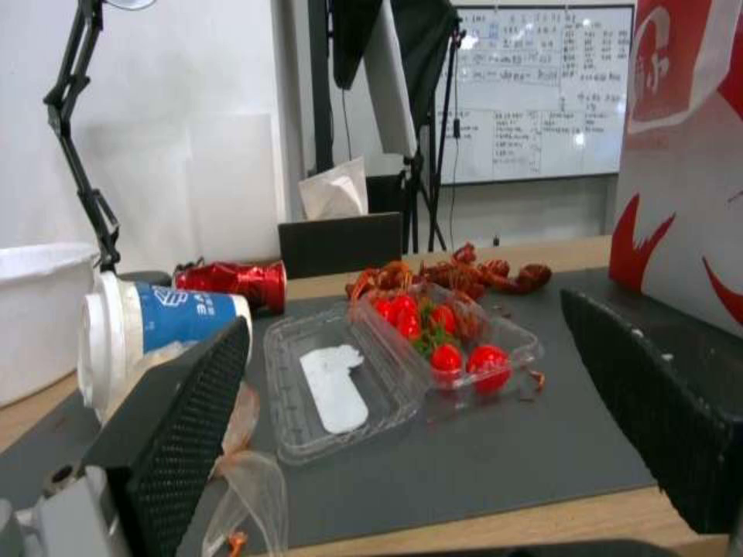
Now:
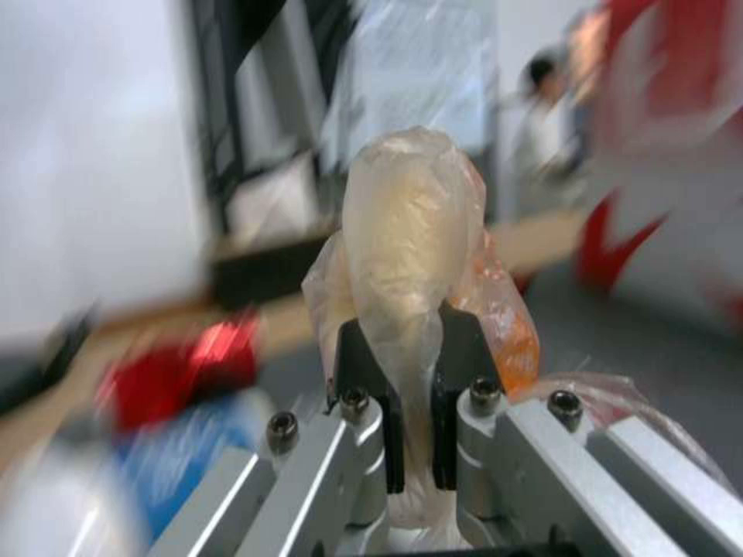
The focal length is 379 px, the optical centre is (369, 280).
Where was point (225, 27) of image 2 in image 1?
[319, 57]
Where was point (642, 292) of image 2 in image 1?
[663, 291]
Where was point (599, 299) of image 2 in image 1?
[617, 295]
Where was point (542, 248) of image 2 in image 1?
[597, 258]
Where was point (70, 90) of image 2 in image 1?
[202, 104]
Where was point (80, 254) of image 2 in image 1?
[197, 219]
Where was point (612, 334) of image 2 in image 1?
hidden
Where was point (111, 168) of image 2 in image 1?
[220, 158]
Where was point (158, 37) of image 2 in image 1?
[261, 65]
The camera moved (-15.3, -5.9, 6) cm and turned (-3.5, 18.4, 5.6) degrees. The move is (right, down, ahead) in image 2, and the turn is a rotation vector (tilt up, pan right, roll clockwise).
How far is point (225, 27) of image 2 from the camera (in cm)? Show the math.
Match in image 1: (319, 57)
Lens distortion: small, but non-square pixels can throw off triangulation
Estimated depth ≈ 69.9 cm
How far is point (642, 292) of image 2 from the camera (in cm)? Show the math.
Match in image 1: (663, 291)
Lens distortion: small
With the camera's turn undone = (663, 291) rotated by (3.5, -18.4, -5.6) degrees = (502, 249)
Disparity in x = 502 − 642 = -140 px
Pixels from centre = 502 − 369 = 133 px
Depth = (focal length × move right − pixels from centre × move ahead) / disparity = (379 × (-15.3) − 133 × 6) / (-140) = (-5798.7 − 798) / (-140) = -6596.7 / (-140) = 47.1 cm
